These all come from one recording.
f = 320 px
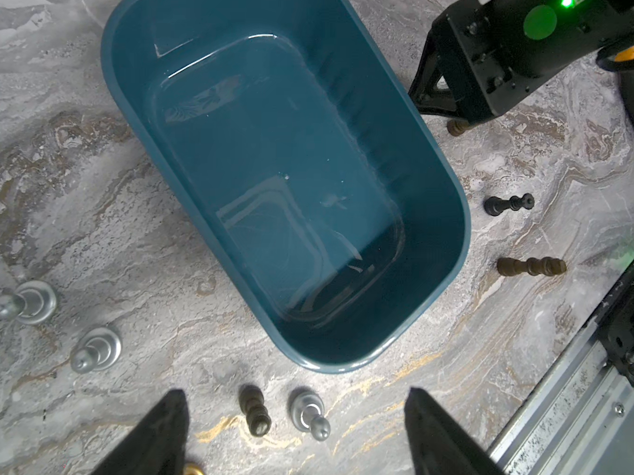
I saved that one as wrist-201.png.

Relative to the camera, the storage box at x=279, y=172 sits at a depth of 10 inches.
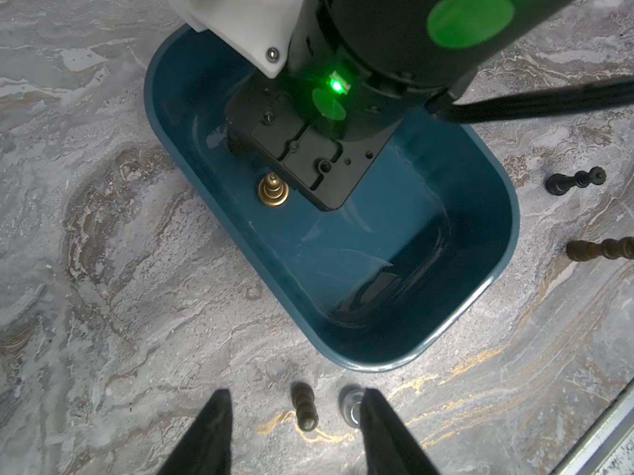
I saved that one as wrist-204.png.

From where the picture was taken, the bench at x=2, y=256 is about 9 inches away.
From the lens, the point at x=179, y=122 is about 9 inches away.
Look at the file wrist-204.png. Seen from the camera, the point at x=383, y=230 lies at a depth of 10 inches.
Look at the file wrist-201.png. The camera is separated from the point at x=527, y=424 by 12 inches.
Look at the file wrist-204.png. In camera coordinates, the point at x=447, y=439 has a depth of 10 inches.
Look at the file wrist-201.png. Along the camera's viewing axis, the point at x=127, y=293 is 8 inches out.
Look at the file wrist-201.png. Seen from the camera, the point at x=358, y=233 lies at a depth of 10 inches.
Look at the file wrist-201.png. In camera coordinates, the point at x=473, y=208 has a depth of 12 inches.
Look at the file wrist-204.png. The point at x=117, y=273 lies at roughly 9 inches from the camera.
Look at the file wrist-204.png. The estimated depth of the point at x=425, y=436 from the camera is 10 inches.
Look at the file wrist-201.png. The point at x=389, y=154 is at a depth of 10 inches.
